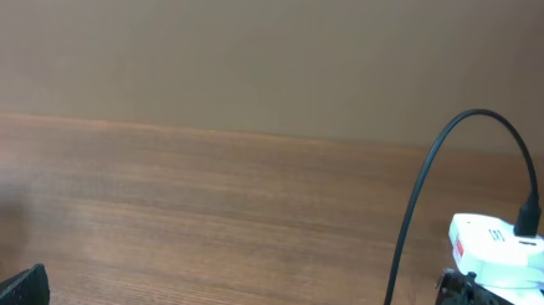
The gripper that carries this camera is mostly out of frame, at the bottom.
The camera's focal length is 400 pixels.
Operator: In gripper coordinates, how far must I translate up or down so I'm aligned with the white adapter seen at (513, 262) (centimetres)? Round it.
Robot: It's 13 centimetres down.
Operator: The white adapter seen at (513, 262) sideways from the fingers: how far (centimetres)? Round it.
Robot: 20 centimetres right, roughly.
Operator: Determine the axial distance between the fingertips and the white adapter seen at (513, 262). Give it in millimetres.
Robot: 165 millimetres more.
